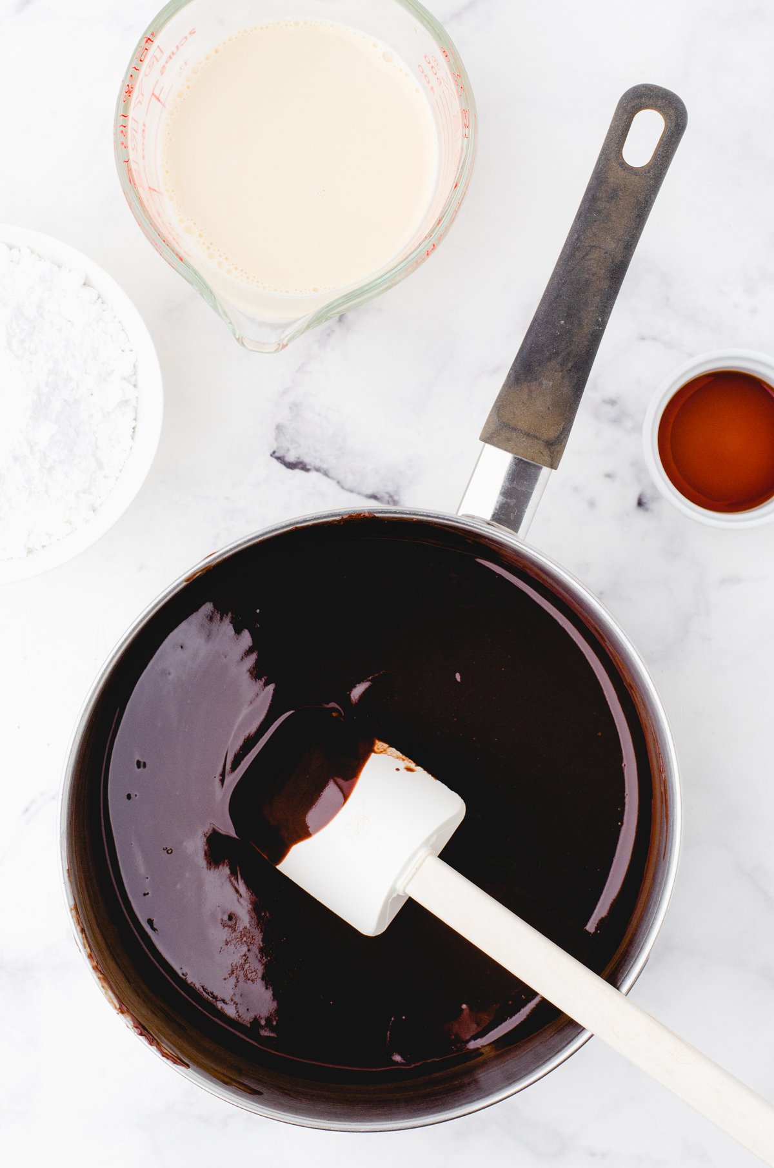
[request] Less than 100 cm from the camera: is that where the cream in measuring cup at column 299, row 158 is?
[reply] Yes.
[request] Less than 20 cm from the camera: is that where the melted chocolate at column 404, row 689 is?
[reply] No.
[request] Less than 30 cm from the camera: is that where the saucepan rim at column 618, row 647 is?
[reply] No.
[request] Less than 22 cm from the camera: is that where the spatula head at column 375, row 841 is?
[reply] No.
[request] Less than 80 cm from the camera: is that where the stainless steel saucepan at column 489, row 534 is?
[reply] Yes.
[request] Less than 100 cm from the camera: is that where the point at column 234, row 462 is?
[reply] Yes.
